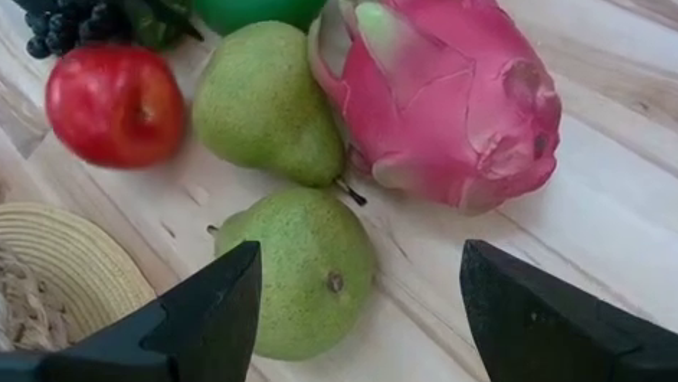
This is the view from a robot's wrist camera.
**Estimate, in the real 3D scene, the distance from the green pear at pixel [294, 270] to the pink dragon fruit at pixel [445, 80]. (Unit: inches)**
around 3.9 inches

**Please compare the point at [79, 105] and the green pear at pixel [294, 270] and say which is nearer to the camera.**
the green pear at pixel [294, 270]

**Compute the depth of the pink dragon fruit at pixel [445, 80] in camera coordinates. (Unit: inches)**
around 7.0 inches

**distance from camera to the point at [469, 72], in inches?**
around 7.0 inches

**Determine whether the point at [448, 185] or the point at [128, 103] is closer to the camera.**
the point at [448, 185]

